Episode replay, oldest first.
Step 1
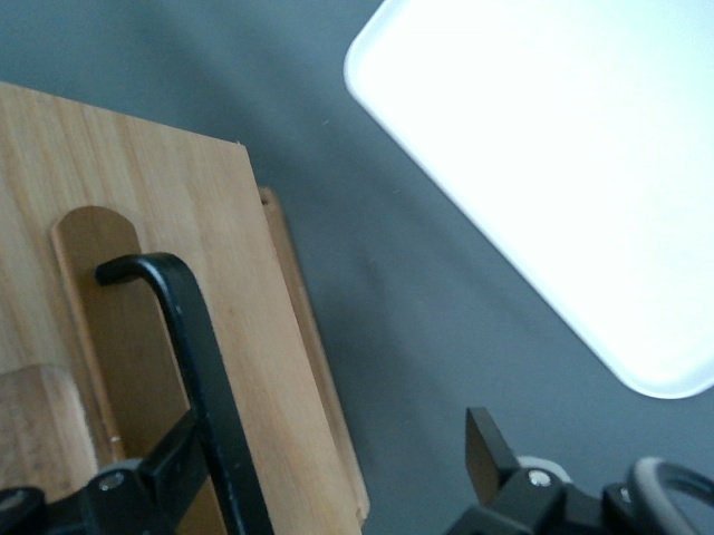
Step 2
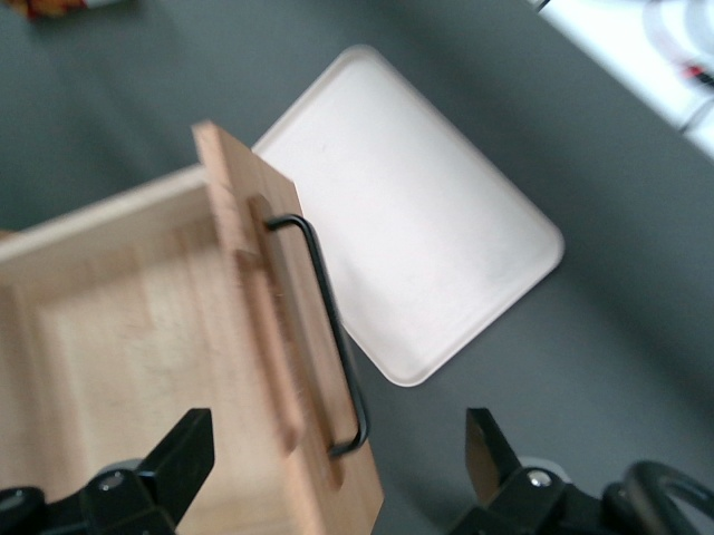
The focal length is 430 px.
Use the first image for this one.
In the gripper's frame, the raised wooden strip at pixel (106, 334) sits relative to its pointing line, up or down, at 3 cm up.
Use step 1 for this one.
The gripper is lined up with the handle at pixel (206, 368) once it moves 4 cm to the left and 2 cm up.
